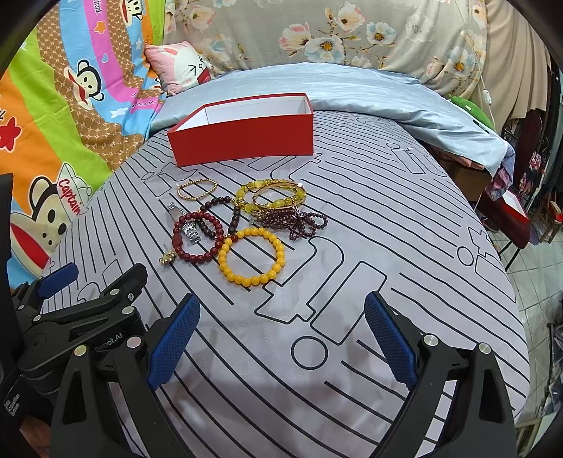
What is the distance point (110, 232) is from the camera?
239 mm

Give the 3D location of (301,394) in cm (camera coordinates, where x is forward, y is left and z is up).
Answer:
(11.6, -1.2, -10.3)

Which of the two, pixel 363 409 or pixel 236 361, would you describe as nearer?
pixel 363 409

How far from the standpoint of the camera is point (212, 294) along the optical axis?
0.172 m

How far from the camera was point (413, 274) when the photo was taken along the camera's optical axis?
0.551ft

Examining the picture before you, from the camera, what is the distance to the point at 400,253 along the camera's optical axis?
184mm

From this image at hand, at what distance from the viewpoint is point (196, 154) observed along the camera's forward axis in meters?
0.311

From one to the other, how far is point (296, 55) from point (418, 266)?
1.282m

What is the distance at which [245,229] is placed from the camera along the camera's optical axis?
214 millimetres

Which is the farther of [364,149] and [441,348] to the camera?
[364,149]

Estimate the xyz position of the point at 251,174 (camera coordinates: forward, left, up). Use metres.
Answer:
(0.289, 0.043, 0.086)

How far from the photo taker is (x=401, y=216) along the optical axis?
21.5 cm

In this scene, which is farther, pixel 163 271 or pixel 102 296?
pixel 163 271

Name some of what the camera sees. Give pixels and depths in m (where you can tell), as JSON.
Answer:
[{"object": "thin gold bead bracelet", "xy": [197, 188]}, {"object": "light blue cover", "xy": [352, 92], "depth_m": 0.524}, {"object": "orange bead bracelet", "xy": [252, 256]}, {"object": "empty red box", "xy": [243, 134], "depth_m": 0.287}, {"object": "tiled floor", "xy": [538, 282]}, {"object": "dark red bead bracelet", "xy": [197, 237]}]

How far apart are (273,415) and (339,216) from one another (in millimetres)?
192

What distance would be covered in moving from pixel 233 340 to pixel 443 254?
0.690 ft

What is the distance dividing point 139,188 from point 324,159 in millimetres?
299

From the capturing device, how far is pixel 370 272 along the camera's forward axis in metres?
0.175
